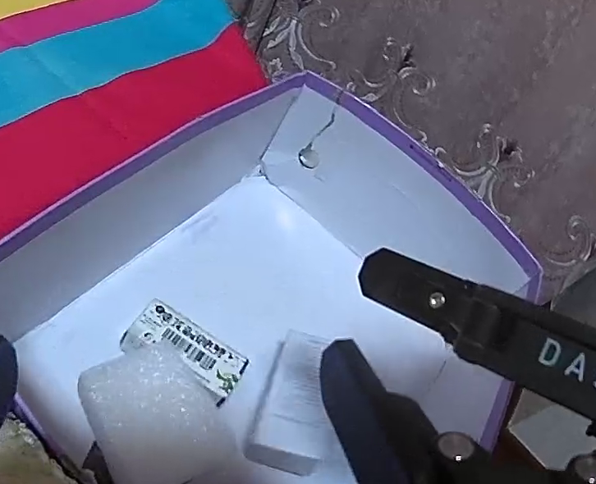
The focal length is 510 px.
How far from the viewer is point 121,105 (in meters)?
0.28

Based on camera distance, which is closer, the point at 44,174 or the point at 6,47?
the point at 44,174

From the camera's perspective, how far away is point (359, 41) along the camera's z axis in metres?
0.96

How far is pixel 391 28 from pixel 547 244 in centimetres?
52.4

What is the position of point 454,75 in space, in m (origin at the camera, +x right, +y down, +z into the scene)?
(0.308, -0.301, 0.893)

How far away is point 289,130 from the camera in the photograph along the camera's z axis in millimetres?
405

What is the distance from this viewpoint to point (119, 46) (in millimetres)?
314

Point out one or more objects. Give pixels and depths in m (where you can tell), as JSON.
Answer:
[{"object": "white printed carton", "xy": [291, 407], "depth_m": 0.291}, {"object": "purple-rimmed box", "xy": [520, 262], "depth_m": 0.353}, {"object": "white foam block", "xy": [159, 427]}]

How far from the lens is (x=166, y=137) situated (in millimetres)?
263

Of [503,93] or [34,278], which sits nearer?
[34,278]

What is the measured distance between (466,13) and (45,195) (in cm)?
83.5

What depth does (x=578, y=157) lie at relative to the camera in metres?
0.84

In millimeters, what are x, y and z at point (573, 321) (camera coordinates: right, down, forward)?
(70, 20, 112)

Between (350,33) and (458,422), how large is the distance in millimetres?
845

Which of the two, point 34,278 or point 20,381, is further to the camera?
point 20,381

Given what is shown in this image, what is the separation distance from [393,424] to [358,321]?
1.015 ft

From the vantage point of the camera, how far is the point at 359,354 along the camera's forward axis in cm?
11.4

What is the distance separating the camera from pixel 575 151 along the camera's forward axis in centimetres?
83.6
